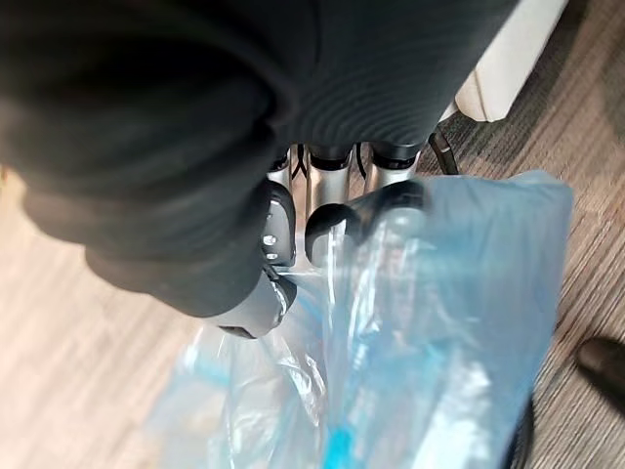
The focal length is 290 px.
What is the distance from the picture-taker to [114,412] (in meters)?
0.79

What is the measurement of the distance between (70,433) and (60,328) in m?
0.45

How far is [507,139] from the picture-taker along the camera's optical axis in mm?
480

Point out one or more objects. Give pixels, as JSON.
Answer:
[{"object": "translucent blue plastic rubbish bag", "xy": [439, 322]}]

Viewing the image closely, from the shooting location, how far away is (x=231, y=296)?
0.08 meters

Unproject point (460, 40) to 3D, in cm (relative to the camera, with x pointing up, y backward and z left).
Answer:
(3.5, -5.0, -2.7)

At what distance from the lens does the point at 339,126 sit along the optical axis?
63 mm

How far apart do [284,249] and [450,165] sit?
0.49 meters

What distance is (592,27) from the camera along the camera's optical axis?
0.47 m

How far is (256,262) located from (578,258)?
501 millimetres

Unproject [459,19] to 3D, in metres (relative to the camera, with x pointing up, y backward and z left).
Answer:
(0.036, -0.047, -0.025)

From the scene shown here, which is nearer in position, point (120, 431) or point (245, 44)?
point (245, 44)

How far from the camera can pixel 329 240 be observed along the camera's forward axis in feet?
0.38

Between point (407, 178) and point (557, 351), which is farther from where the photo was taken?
point (557, 351)

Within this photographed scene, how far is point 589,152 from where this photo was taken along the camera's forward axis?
1.366 ft

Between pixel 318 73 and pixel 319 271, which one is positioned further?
pixel 319 271

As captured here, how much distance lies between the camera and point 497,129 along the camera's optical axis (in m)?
0.49

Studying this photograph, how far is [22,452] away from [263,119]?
5.059 ft
